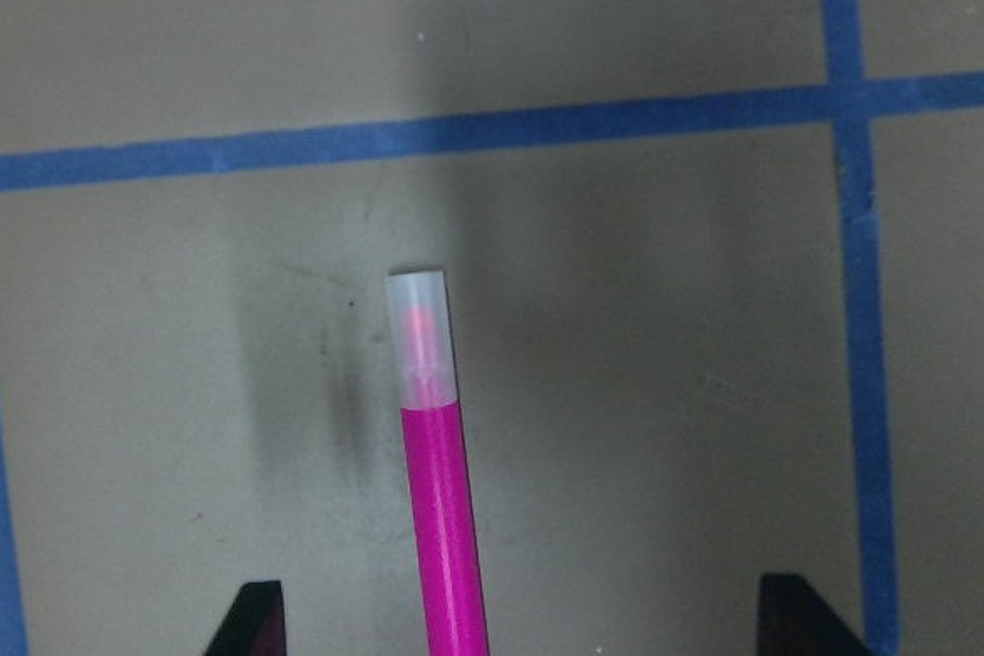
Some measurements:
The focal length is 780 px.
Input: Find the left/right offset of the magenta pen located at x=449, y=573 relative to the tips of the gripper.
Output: 15 millimeters left
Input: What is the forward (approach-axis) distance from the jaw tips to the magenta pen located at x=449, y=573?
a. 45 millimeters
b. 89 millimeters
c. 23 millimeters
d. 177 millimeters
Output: a. 45 millimeters
